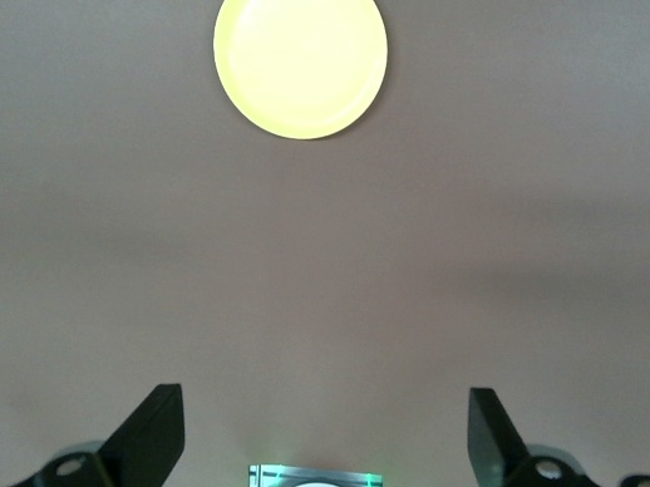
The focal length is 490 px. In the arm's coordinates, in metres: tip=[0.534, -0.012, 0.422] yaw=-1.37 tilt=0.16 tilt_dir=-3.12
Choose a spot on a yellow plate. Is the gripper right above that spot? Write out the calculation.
Yellow plate: at (300, 44)
Spot straight below the gripper: (360, 175)
Error right in the picture ~ -0.064 m
Error up in the picture ~ 0.147 m
Picture right, in the arm's axes = (cos(yaw), sin(yaw)) = (cos(-1.37), sin(-1.37)) = (0.199, -0.980)
Picture up, in the arm's axes = (-sin(yaw), cos(yaw)) = (0.980, 0.199)
Move = error right * picture right + error up * picture up = -0.064 * (0.199, -0.980) + 0.147 * (0.980, 0.199) = (0.131, 0.092) m
Target = tip + move = (0.534, -0.012) + (0.131, 0.092) = (0.665, 0.080) m
Distance to move = sqrt(0.131**2 + 0.092**2) = 0.160 m
Lined up (within 0.02 m)? 0.160 >= 0.02, so no
